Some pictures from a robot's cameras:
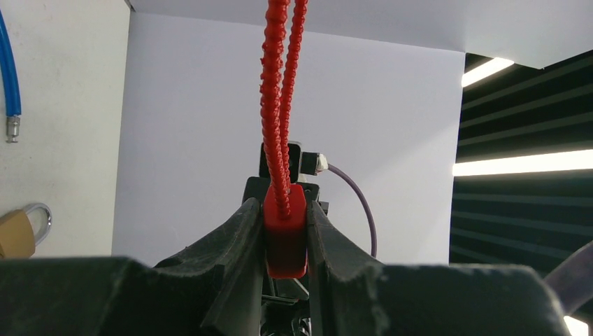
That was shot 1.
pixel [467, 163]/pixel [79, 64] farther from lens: pixel [467, 163]
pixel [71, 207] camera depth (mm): 509
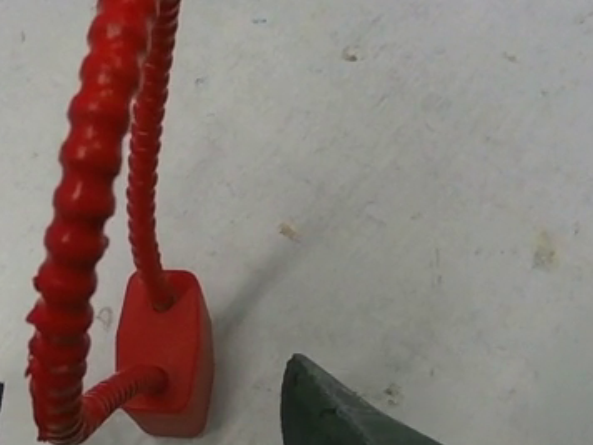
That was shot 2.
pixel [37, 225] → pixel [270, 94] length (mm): 81
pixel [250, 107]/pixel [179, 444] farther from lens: pixel [250, 107]
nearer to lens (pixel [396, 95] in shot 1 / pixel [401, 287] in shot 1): pixel [401, 287] in shot 1
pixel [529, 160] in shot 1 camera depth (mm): 2019
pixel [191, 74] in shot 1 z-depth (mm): 786
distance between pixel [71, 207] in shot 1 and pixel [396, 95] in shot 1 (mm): 819
